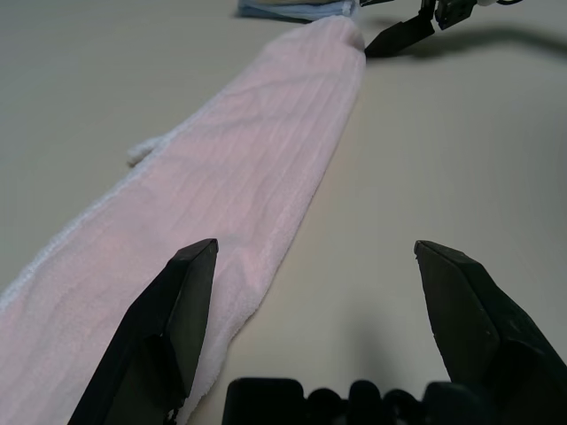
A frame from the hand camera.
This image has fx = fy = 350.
In camera coordinates, pixel (243, 390) has a depth of 62 mm.
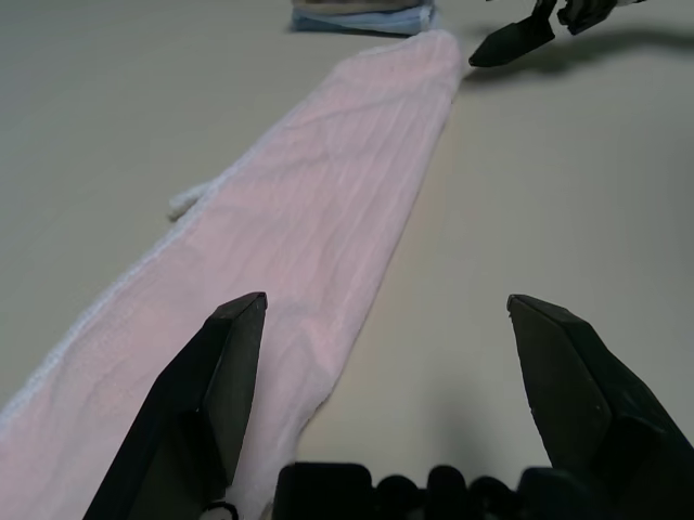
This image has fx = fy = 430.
In camera coordinates, pixel (268, 252) has a depth of 222 mm.
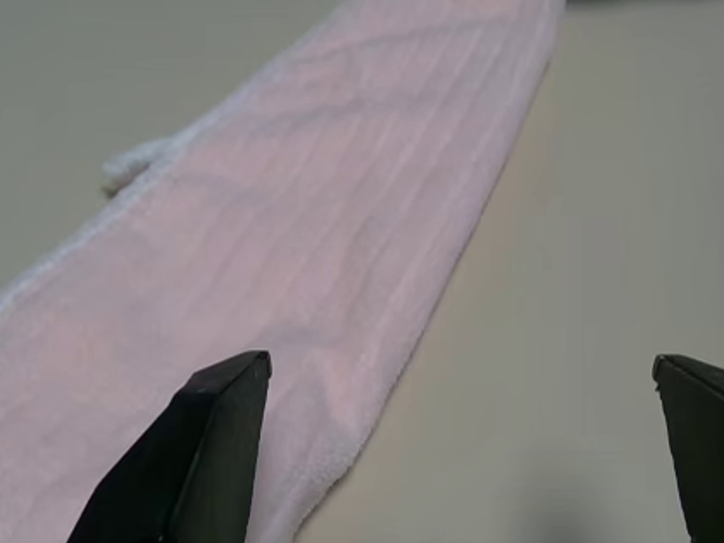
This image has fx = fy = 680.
In camera coordinates, pixel (6, 18) has a depth of 406 mm.
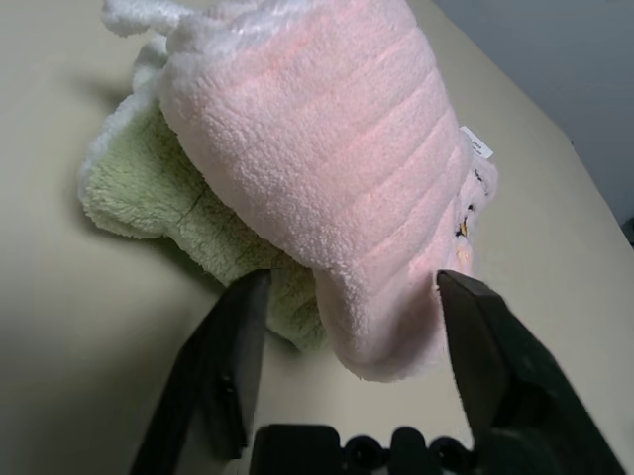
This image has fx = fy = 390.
In camera coordinates, pixel (404, 269) has a depth of 121 mm.
